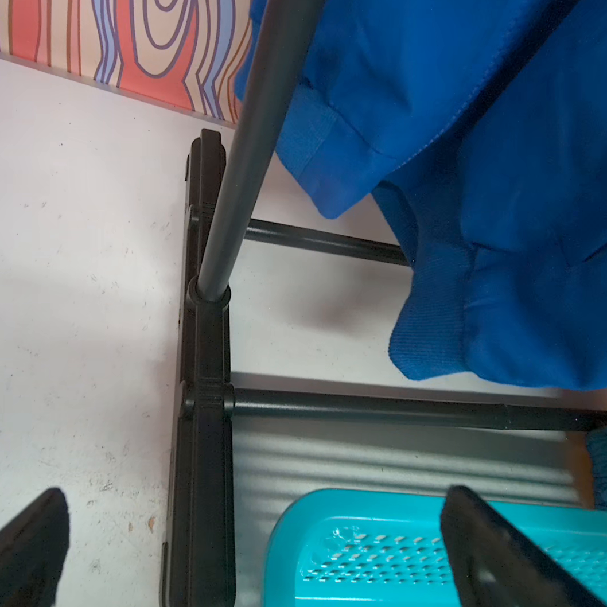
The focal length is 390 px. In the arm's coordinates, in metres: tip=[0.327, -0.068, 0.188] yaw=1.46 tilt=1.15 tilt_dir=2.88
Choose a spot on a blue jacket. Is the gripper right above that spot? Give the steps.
Blue jacket: pixel (598, 222)
Where the gripper would land: (167, 565)
Gap right in the image ≈ 0.120 m
Gap up in the image ≈ 0.089 m
Image right, in the arm's axes = (cos(yaw), sin(yaw)) = (cos(1.46), sin(1.46)) = (0.111, 0.994)
Image up, in the arm's axes = (-sin(yaw), cos(yaw)) = (-0.994, 0.111)
Move = gap right × image right + gap up × image up = 0.120 × (0.111, 0.994) + 0.089 × (-0.994, 0.111) = (-0.075, 0.129) m
New position = tip + move = (0.327, -0.068) + (-0.075, 0.129) = (0.252, 0.061) m
Distance to move = √((-0.075)² + 0.129²) = 0.149 m
Lined up (within 0.02 m)? 0.149 ≥ 0.02, so no
